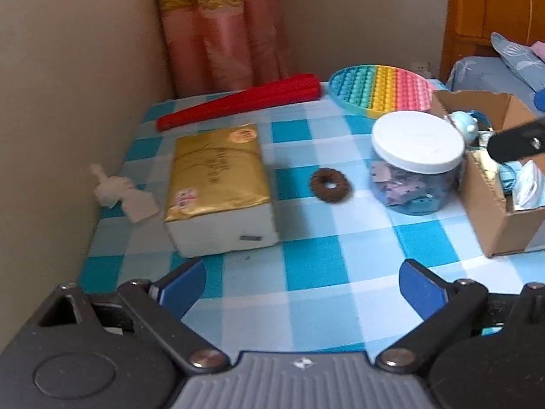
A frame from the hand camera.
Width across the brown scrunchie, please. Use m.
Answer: approx. 0.045m
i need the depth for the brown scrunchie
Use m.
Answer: approx. 0.367m
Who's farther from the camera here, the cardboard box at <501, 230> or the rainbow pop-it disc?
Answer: the rainbow pop-it disc
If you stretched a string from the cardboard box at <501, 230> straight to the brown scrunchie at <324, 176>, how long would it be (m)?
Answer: approx. 0.199m
